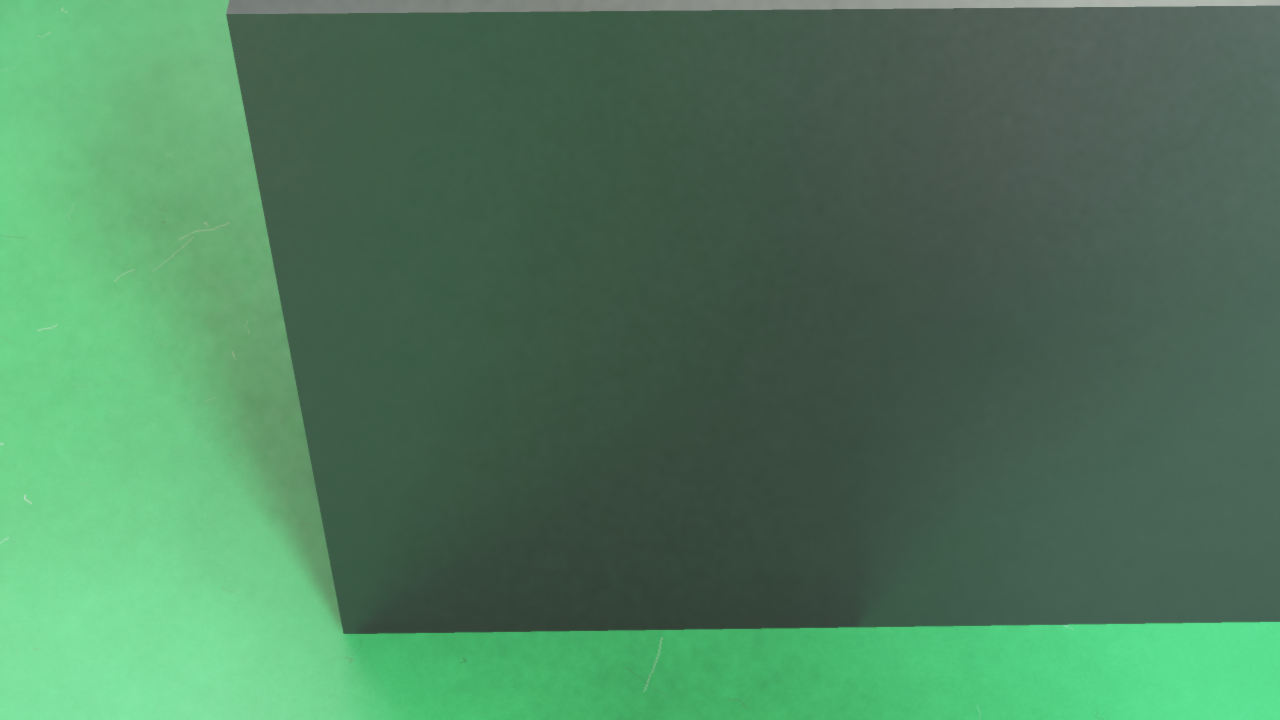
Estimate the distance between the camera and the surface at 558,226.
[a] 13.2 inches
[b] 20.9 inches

a

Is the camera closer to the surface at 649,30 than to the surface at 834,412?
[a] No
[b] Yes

b

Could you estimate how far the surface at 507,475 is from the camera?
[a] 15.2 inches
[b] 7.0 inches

a

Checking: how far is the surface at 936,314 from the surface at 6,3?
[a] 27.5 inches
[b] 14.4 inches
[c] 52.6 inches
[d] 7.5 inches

b

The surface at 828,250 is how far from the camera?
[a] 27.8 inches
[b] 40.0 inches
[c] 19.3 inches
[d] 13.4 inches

d

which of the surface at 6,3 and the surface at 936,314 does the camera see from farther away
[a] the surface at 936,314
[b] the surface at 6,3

b

